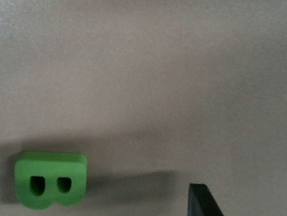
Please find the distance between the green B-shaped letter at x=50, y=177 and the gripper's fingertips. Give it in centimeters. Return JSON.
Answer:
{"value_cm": 2.8}
